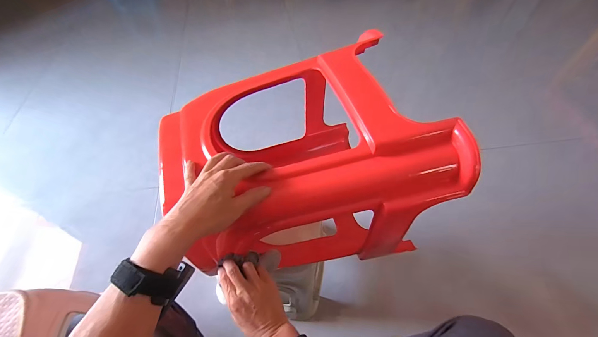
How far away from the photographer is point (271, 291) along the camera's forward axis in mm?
450

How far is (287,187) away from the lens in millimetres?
433

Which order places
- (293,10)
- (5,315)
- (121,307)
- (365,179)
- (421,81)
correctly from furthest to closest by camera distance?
(293,10) > (421,81) > (5,315) > (365,179) > (121,307)

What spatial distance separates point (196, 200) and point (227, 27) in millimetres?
2130

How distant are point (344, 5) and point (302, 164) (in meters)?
2.562

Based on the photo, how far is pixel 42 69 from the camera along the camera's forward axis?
4.447 feet

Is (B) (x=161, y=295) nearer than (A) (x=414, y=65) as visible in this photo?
Yes

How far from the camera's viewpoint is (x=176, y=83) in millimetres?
1398

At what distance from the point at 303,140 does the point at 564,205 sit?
3.419 feet

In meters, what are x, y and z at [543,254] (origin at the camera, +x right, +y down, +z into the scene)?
(0.924, 0.326, 1.057)

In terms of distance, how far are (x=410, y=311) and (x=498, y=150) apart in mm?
1257

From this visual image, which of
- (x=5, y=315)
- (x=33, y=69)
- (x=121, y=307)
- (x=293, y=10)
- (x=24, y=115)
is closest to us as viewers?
(x=121, y=307)

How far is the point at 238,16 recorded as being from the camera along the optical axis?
89.08 inches

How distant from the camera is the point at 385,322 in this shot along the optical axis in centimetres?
87.2

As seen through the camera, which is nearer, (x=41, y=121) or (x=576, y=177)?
(x=41, y=121)

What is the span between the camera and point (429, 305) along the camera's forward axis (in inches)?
36.07

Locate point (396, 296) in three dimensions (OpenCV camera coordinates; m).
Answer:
(0.318, 0.418, 0.902)

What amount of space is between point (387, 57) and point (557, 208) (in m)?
1.481

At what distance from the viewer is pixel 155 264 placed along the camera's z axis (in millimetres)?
274

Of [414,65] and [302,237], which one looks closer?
[302,237]

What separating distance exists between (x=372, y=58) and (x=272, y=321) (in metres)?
2.111

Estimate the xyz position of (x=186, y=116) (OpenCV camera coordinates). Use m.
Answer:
(-0.211, -0.097, 0.504)

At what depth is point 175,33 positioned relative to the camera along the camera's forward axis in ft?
6.101
